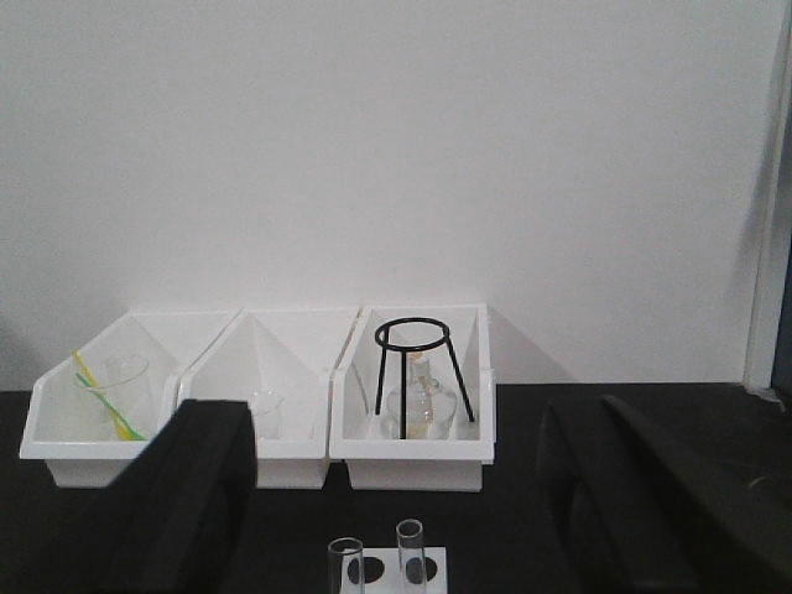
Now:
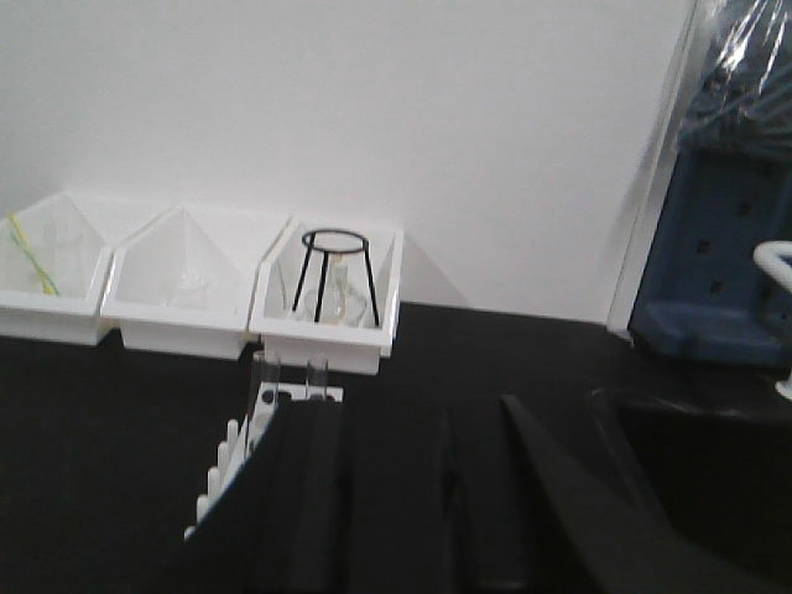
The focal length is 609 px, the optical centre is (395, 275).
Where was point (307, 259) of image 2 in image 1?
[384, 359]
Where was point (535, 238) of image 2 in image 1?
[640, 294]
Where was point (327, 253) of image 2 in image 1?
[404, 351]
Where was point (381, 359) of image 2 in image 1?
[484, 468]
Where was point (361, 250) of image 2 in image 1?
[443, 341]
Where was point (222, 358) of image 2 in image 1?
[304, 487]
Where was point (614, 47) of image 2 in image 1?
[701, 68]
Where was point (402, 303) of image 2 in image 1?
[498, 387]
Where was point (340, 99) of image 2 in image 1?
[397, 177]
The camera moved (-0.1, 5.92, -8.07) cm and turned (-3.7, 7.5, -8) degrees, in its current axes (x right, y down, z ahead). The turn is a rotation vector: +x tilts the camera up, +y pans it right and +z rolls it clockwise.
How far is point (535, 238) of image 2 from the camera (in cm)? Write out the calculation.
Match in image 1: (640, 294)
Lens distortion: small
With the camera's turn undone = (640, 294) rotated by (3.7, -7.5, 8) degrees = (549, 282)
Disparity in y = 282 - 238 = 44 px
Pixels from centre = 282 - 275 = 7 px
Depth = (focal length × move down - pixels from centre × move ahead) / disparity = (609 × 5.92 - 7 × (-8.07)) / 44 = (3605.28 - (-56.49)) / 44 = 3661.77 / 44 = 83.2 cm
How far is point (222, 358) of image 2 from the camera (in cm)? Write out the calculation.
Match in image 1: (304, 487)
Lens distortion: small
With the camera's turn undone = (304, 487) rotated by (3.7, -7.5, 8) degrees = (197, 429)
Disparity in y = 429 - 358 = 71 px
Pixels from centre = 429 - 275 = 154 px
Depth = (focal length × move down - pixels from centre × move ahead) / disparity = (609 × 5.92 - 154 × (-8.07)) / 71 = (3605.28 - (-1242.78)) / 71 = 4848.06 / 71 = 68.3 cm
